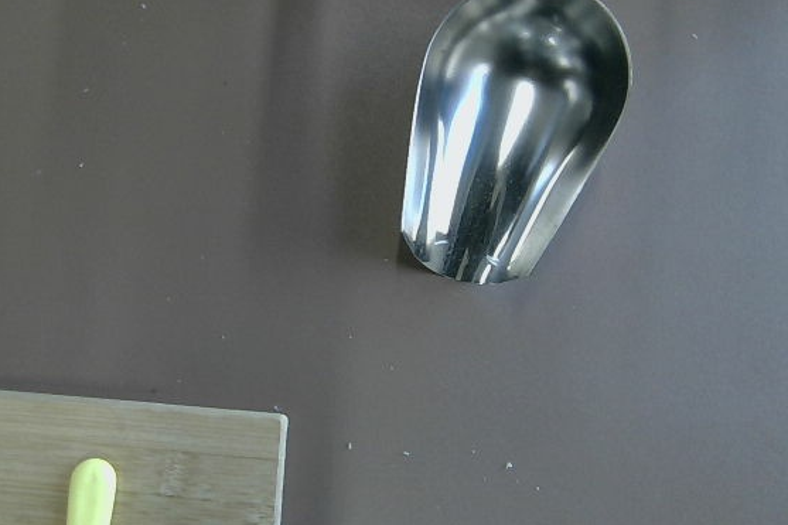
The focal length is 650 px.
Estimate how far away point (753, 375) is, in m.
0.33
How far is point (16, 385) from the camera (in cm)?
35.0
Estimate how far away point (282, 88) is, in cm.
35.8
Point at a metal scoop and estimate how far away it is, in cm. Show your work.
Position in the image: (512, 190)
Edge pixels: (419, 77), (619, 120)
Size in the image = √((619 - 419)² + (120 - 77)²) = 205 px
Actual size ≈ 9.8 cm
Depth = focal length · actual size / size in the image = 650 · 9.8 / 205 = 31.1 cm
